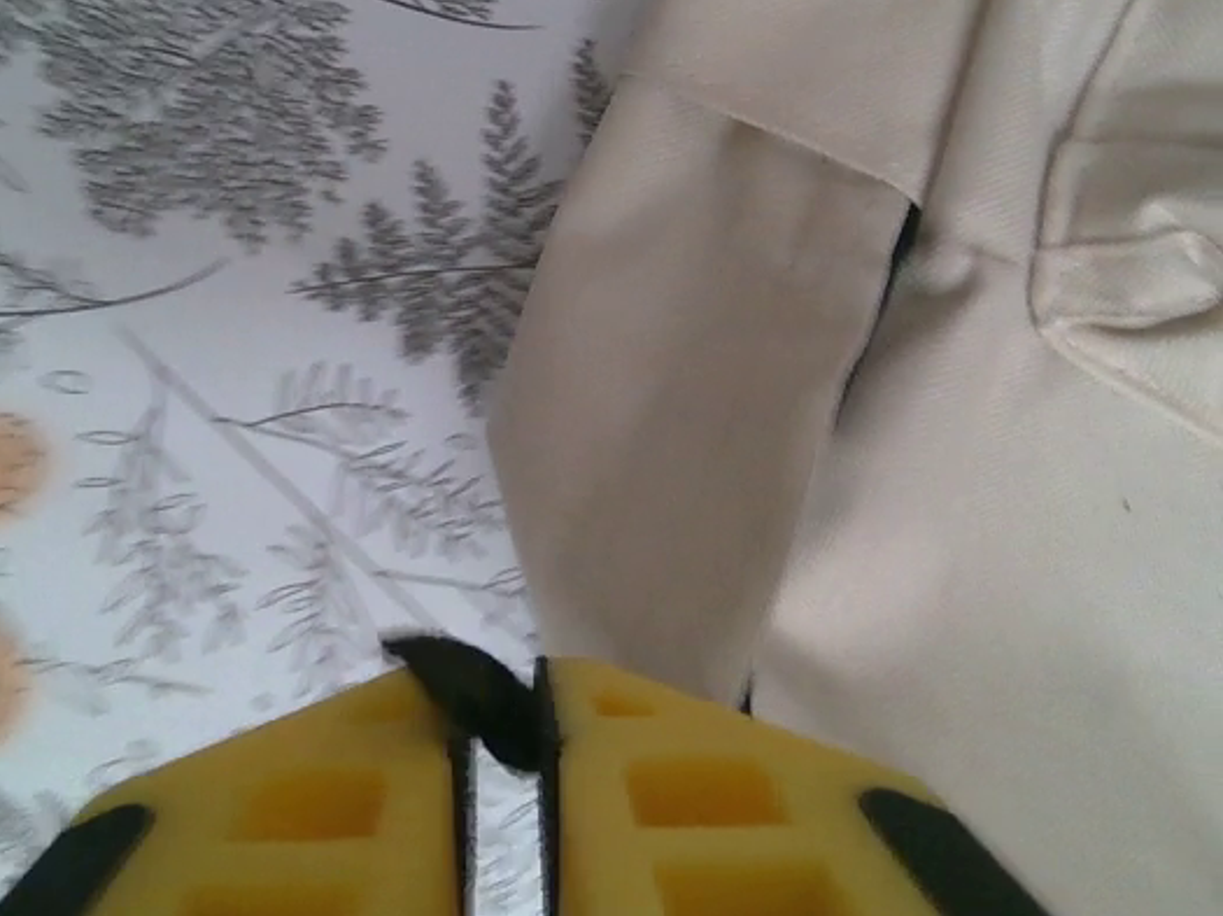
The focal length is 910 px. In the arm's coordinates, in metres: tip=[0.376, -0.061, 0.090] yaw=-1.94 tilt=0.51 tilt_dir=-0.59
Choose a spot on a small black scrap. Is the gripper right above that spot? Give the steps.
Small black scrap: at (476, 688)
Spot straight below the gripper: (454, 572)
Error right in the picture ≈ -0.004 m
Error up in the picture ≈ 0.006 m (measured in the arm's xy plane; from this camera angle, the point appears below the landing spot)
Picture right, in the arm's axes = (cos(yaw), sin(yaw)) = (cos(-1.94), sin(-1.94)) = (-0.361, -0.933)
Picture up, in the arm's axes = (-sin(yaw), cos(yaw)) = (0.933, -0.361)
Move = error right × picture right + error up × picture up = -0.004 × (-0.361, -0.933) + 0.006 × (0.933, -0.361) = (0.007, 0.002) m
New position = tip + move = (0.376, -0.061) + (0.007, 0.002) = (0.383, -0.059) m
Length of the move = √(0.007² + 0.002²) = 0.007 m
Lined up (within 0.02 m)? 0.007 < 0.02, so yes
